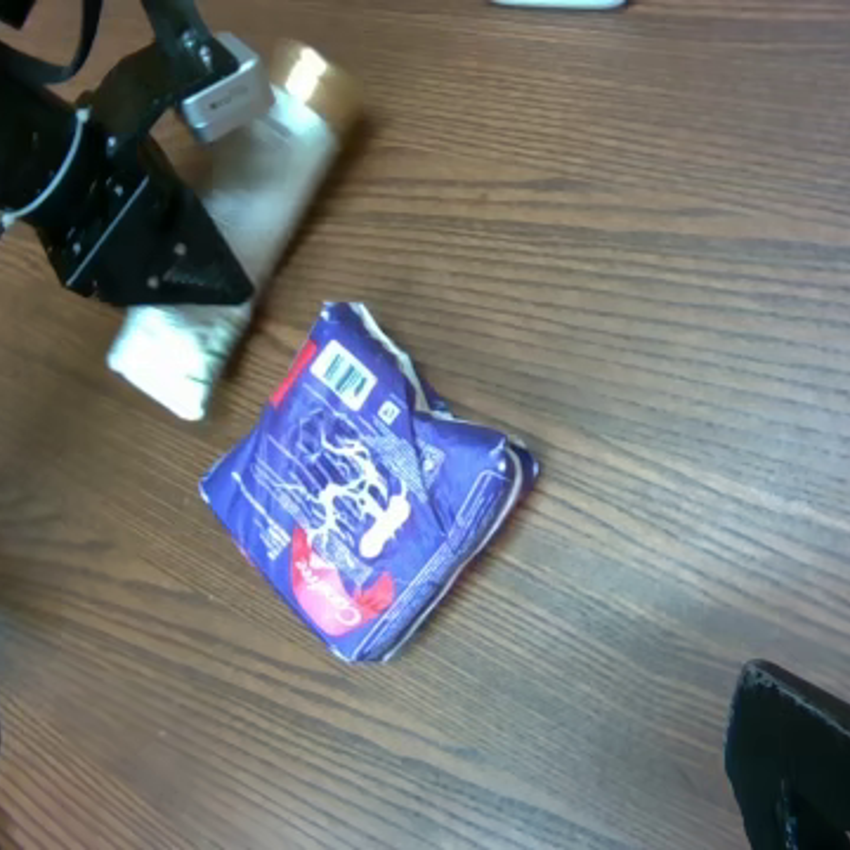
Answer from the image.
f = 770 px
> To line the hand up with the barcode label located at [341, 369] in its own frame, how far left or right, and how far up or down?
Left: 0.4 inches, down: 2.2 inches
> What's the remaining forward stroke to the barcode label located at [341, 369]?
10.5 inches
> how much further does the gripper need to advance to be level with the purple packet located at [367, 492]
8.9 inches
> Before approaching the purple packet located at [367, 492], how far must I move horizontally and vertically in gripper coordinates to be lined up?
Right: 0.1 inches, down: 3.9 inches
